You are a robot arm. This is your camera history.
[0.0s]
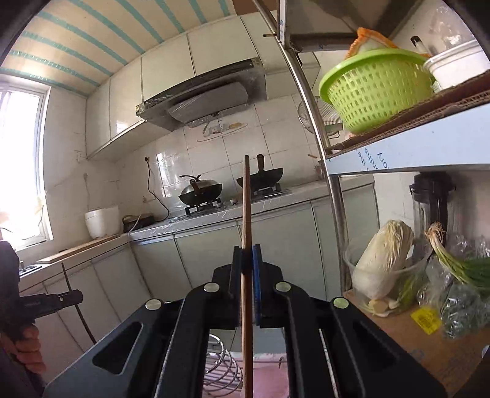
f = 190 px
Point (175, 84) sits one thousand eighty-four millimetres from the camera.
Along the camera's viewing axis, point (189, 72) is one thousand sixty-one millimetres out.
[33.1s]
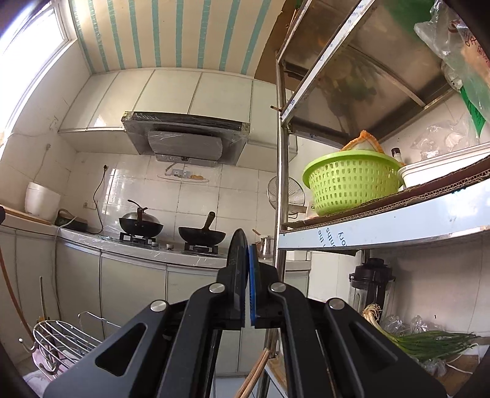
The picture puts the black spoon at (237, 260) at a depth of one hundred four millimetres.
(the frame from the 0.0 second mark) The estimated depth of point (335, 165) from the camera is three hundred eighty-two millimetres.
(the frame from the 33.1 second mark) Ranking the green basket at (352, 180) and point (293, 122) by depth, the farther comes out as point (293, 122).
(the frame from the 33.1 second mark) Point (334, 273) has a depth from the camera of seven hundred seventy-three millimetres.
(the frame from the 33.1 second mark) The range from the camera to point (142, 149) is one thousand four hundred fifteen millimetres.
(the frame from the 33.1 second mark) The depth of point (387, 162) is two hundred twenty-seven millimetres.
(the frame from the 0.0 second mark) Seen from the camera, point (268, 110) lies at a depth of one thousand four hundred eleven millimetres.
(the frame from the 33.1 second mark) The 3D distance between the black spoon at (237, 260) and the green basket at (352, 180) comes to two hundred twenty-eight millimetres.
